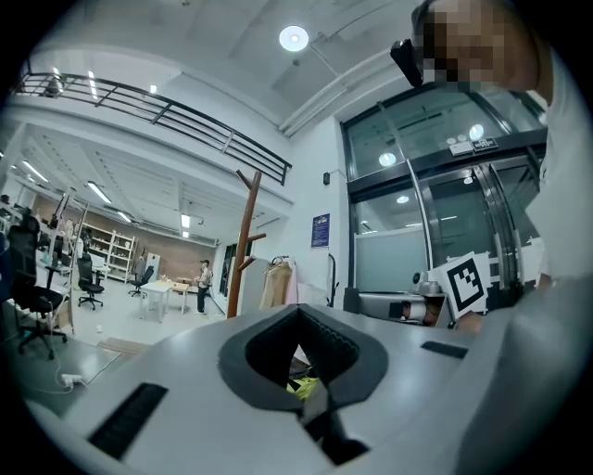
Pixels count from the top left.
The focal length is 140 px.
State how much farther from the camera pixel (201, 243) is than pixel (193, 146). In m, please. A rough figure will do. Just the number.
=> 3.3
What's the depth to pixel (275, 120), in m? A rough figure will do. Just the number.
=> 3.0
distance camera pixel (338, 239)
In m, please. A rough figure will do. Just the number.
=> 1.7
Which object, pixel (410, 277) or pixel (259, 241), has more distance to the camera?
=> pixel (259, 241)
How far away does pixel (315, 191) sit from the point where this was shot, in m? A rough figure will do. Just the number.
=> 2.2
